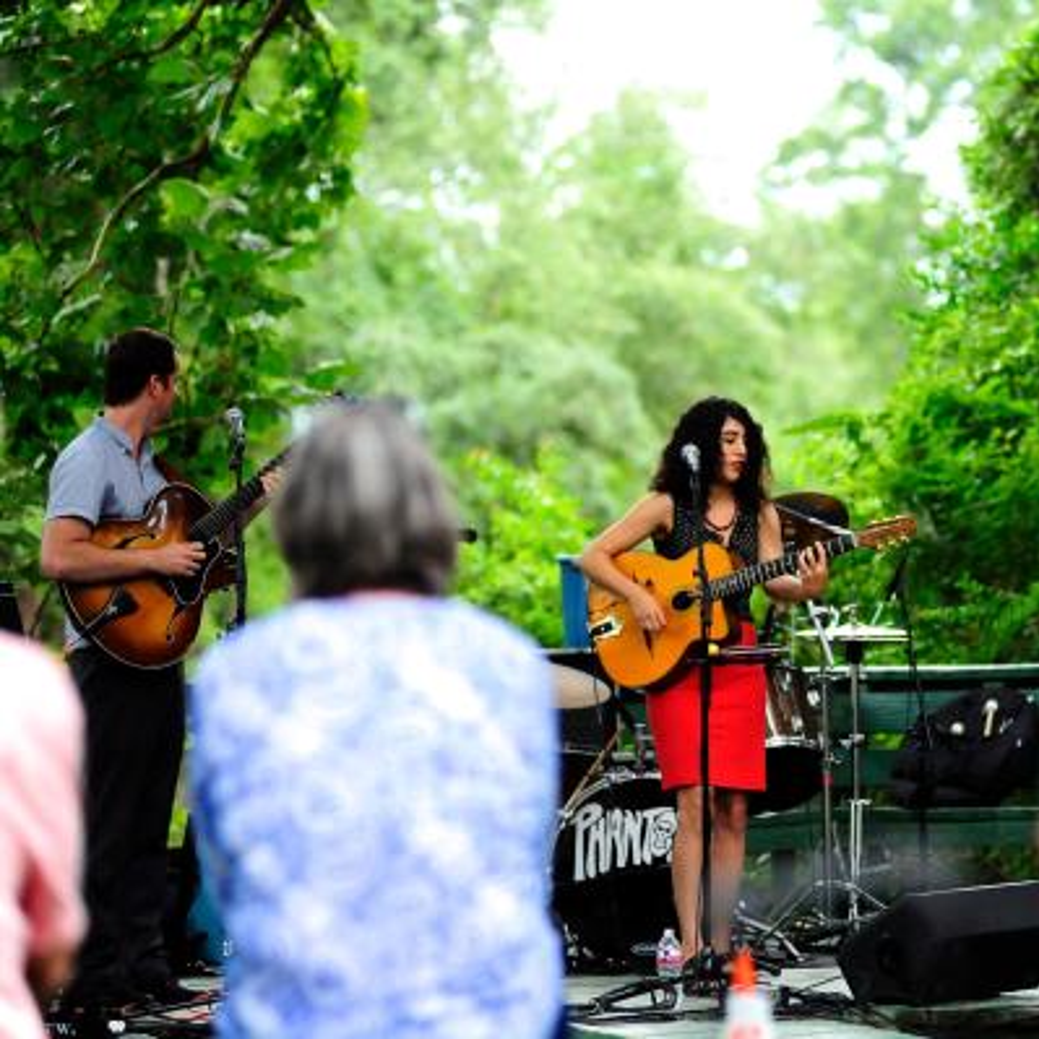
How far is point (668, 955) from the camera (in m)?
9.125
